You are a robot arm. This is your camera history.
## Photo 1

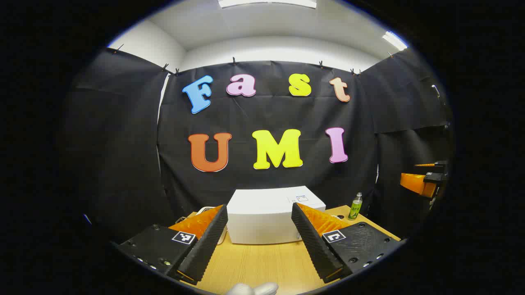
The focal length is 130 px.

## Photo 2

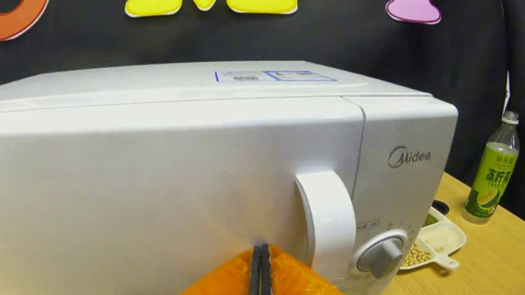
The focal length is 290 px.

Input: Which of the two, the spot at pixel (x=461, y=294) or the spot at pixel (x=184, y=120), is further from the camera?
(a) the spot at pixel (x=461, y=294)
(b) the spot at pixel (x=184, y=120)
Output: a
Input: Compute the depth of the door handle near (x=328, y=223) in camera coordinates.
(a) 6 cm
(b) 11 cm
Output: b
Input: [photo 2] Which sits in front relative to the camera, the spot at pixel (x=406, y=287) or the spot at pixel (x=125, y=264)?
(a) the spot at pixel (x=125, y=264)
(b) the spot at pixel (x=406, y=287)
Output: a
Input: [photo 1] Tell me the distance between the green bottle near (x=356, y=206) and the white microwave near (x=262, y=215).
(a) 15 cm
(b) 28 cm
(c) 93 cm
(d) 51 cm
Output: d
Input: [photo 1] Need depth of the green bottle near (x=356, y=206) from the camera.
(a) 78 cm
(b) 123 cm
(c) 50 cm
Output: c
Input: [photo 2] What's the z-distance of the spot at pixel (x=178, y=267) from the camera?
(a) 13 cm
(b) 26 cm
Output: a
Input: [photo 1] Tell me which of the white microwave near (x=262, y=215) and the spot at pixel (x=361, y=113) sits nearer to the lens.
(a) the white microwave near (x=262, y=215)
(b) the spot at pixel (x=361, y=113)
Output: a
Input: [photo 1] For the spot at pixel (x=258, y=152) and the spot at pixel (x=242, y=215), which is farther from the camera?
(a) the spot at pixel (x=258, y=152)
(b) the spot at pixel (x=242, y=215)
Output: a
